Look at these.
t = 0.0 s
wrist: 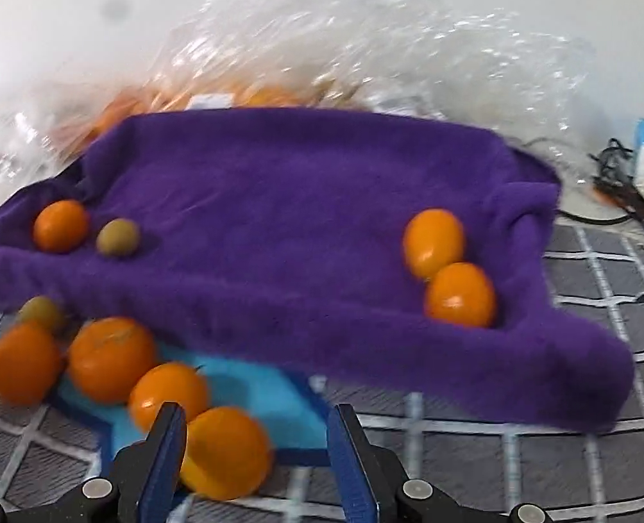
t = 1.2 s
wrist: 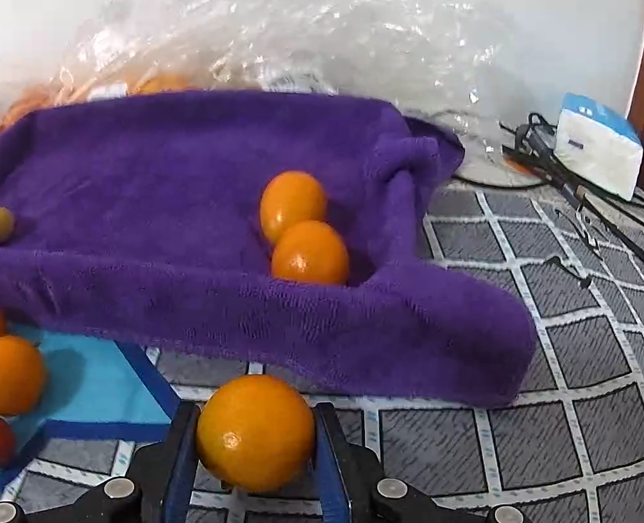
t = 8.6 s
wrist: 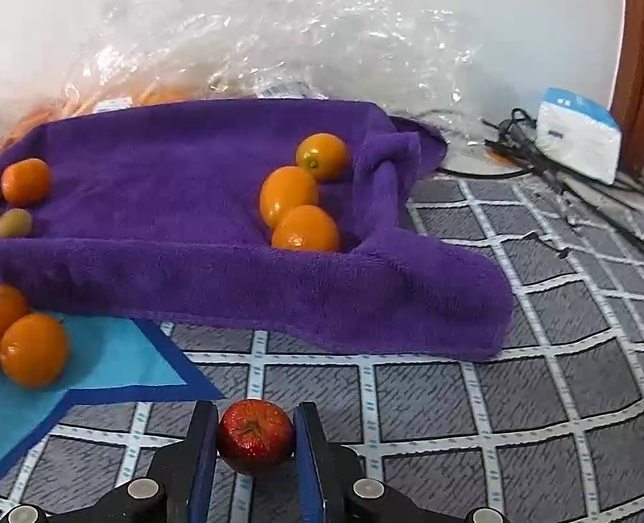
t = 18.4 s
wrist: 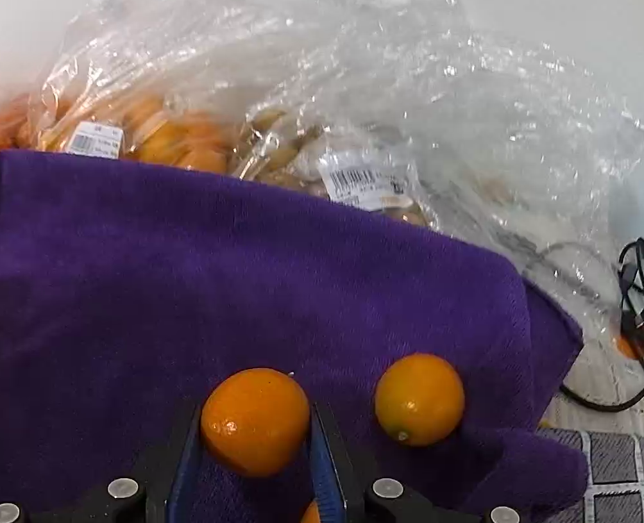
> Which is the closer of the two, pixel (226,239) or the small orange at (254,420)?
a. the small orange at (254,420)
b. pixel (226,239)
a
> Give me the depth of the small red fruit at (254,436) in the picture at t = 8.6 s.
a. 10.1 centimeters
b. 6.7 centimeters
a
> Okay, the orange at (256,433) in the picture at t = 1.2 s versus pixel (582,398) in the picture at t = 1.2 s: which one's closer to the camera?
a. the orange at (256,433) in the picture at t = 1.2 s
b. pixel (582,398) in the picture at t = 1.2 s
a
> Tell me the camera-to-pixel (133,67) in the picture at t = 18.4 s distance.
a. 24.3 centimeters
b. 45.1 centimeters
a
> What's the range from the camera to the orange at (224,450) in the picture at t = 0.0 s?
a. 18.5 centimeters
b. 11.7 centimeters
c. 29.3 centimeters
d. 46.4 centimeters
b
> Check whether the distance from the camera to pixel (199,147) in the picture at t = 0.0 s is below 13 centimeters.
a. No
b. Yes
a
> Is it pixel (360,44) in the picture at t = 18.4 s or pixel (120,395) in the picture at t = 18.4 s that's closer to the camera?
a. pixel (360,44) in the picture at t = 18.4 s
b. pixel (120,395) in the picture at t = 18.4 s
b
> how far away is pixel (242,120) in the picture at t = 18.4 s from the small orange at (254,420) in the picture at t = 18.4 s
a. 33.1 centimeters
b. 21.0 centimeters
b
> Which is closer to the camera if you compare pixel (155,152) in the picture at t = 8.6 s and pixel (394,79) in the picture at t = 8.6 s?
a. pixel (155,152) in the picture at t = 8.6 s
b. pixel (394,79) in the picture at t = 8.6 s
a
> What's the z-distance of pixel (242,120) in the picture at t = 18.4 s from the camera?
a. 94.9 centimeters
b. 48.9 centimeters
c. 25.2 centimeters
c
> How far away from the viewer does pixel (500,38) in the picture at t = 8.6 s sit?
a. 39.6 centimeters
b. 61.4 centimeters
a
